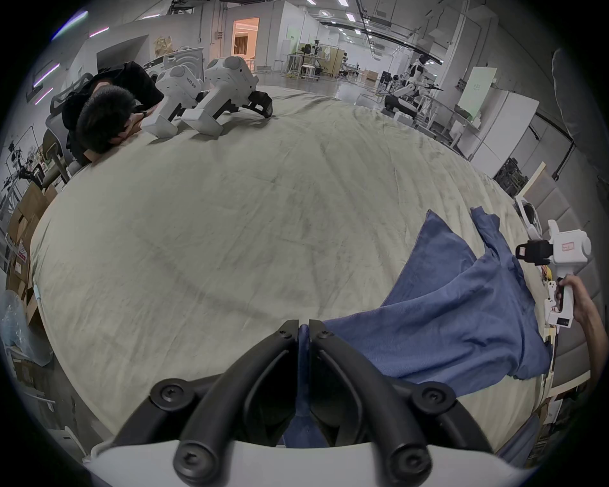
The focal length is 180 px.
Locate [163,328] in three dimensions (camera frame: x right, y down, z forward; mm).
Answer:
(-130, 78, 122)

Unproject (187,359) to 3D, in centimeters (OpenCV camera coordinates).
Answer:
(-10.0, 9.9, 11.3)

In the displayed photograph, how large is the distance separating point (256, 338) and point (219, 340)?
3.3 cm

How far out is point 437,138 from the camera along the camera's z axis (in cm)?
258.3

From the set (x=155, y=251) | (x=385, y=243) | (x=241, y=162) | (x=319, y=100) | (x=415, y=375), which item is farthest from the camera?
(x=319, y=100)

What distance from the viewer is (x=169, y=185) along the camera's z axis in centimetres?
21.9

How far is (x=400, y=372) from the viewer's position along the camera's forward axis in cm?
12.4

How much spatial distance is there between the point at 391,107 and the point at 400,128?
3350mm

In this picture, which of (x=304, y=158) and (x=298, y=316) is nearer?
(x=298, y=316)

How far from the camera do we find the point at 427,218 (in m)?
0.253

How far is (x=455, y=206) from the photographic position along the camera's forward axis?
30.7 centimetres

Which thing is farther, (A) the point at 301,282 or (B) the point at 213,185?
(B) the point at 213,185

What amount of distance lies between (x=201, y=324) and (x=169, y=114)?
1.564ft

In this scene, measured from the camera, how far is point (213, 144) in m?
0.291

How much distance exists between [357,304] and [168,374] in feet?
0.619

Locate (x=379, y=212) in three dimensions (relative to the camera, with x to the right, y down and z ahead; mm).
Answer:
(105, -43, 239)

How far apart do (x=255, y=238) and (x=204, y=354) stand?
0.412 feet

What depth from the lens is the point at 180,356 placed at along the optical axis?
0.113 metres

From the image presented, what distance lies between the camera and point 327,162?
0.956 ft

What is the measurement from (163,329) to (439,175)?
0.610 meters

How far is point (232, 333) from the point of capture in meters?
0.135

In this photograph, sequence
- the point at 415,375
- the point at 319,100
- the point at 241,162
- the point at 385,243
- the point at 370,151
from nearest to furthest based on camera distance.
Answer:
the point at 415,375 → the point at 385,243 → the point at 241,162 → the point at 370,151 → the point at 319,100

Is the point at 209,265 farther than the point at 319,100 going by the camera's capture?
No
